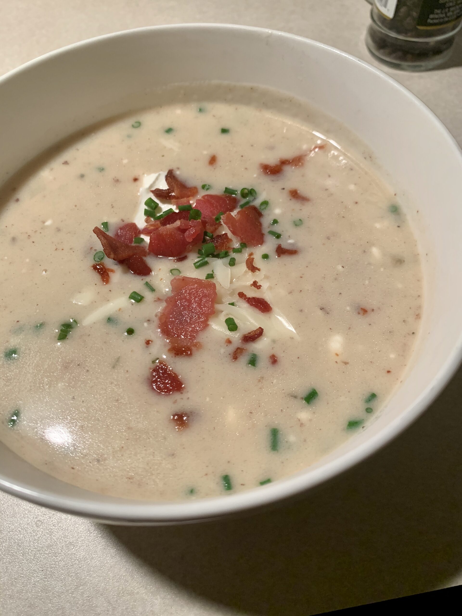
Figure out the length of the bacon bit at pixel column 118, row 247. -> 0.7 in
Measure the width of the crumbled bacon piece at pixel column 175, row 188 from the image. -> 0.4 in
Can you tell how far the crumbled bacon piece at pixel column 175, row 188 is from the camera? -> 10.9 in
